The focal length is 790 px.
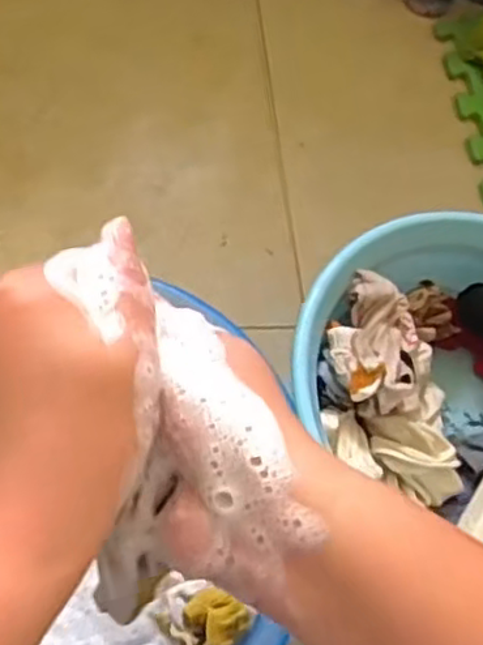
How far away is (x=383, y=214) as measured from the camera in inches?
36.01

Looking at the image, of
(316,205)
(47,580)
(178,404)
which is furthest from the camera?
(316,205)

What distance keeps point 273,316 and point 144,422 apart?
54.5 centimetres

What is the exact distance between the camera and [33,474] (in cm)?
23.8

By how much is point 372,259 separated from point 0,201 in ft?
1.29

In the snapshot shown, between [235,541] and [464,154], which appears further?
[464,154]

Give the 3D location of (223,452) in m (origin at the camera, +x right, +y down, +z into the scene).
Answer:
(-0.006, 0.040, 0.256)

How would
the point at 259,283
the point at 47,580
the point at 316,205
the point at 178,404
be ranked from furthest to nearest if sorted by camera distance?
the point at 316,205, the point at 259,283, the point at 178,404, the point at 47,580

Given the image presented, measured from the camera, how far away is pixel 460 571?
247 mm

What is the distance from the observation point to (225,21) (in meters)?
0.98

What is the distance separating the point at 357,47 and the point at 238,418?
843 millimetres

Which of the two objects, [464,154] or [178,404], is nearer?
[178,404]

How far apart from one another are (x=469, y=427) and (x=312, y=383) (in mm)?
226

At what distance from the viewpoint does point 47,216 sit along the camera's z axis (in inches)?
32.53

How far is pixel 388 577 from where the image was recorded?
24.6cm

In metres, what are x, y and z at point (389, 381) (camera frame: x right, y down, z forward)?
(0.125, 0.049, 0.697)

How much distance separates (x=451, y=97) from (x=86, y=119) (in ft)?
1.50

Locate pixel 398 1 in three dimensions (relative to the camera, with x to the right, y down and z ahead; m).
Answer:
(0.209, -0.426, 1.036)

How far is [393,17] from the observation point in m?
1.03

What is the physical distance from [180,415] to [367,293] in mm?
475

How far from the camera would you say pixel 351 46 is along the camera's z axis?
0.99 m

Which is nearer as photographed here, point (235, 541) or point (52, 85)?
point (235, 541)

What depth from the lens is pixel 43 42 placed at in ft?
2.99
